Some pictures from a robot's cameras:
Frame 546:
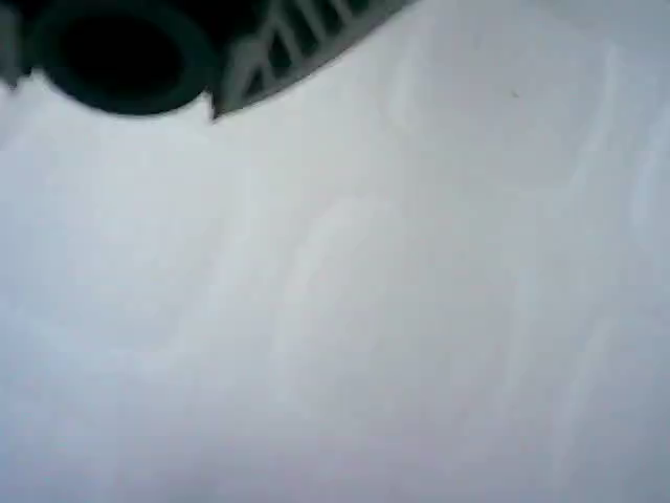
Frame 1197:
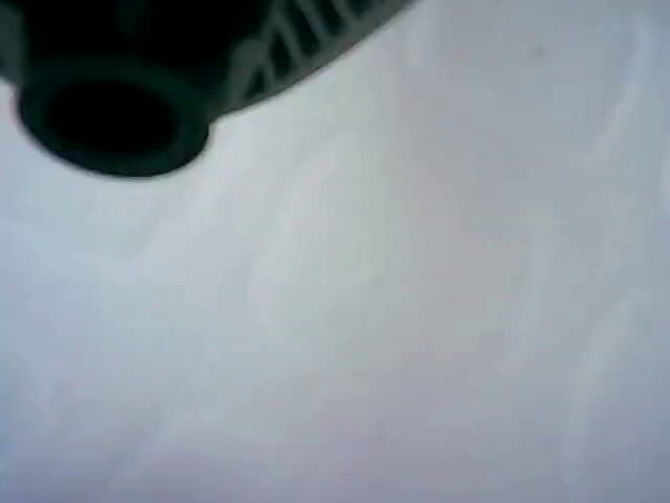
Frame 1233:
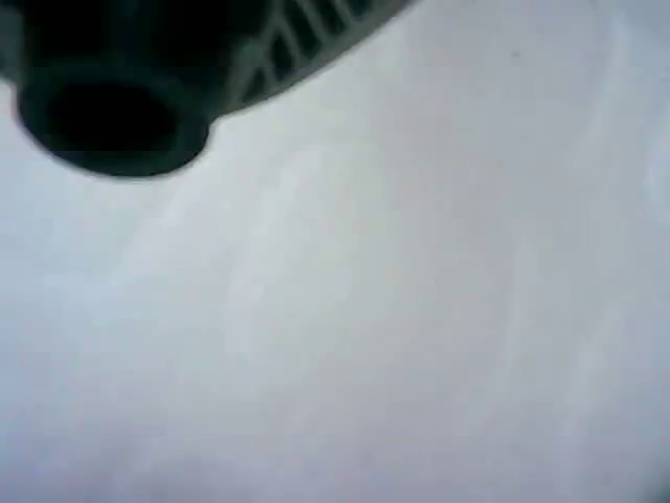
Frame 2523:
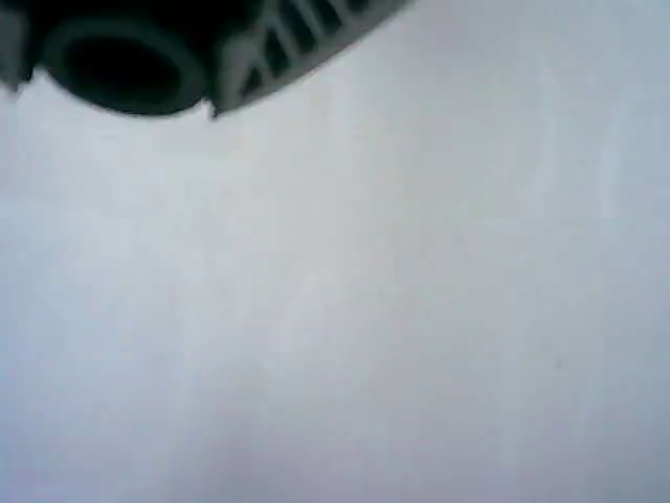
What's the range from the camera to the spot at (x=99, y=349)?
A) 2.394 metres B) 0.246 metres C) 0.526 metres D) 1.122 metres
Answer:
B) 0.246 metres
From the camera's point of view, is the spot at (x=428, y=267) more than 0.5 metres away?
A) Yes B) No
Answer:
B) No
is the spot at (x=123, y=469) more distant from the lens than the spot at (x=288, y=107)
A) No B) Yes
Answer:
B) Yes
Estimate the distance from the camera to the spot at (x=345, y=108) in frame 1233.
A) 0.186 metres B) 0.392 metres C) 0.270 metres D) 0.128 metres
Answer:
A) 0.186 metres
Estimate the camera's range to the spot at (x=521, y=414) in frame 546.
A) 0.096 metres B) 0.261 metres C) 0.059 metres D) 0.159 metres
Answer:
B) 0.261 metres
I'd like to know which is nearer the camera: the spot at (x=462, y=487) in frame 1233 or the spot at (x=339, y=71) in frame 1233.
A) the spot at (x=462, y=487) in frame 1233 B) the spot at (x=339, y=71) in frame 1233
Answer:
B) the spot at (x=339, y=71) in frame 1233
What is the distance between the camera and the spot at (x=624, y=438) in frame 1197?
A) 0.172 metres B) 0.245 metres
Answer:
B) 0.245 metres
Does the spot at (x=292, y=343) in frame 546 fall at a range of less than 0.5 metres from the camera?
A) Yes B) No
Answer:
A) Yes
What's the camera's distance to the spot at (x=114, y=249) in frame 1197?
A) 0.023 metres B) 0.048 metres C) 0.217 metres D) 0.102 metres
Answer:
C) 0.217 metres
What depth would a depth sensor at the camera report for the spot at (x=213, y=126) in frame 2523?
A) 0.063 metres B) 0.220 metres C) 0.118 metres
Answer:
B) 0.220 metres
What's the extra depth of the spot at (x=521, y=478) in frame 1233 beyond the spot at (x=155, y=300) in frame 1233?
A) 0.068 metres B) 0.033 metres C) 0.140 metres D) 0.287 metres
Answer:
B) 0.033 metres
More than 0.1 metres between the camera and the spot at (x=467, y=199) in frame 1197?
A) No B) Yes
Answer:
B) Yes
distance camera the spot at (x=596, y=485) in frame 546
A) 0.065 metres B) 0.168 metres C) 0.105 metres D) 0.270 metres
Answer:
D) 0.270 metres
